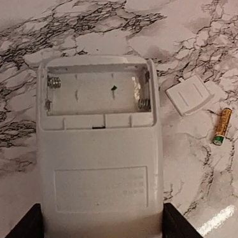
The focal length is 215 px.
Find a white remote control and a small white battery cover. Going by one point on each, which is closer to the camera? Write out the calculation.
White remote control: pixel (100, 163), depth: about 8.5 cm
Small white battery cover: pixel (187, 96), depth: about 21.1 cm
Comparison: 8.5 < 21.1
Closer: white remote control
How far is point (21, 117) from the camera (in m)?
0.19
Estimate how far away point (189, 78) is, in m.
0.22
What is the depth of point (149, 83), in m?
0.10
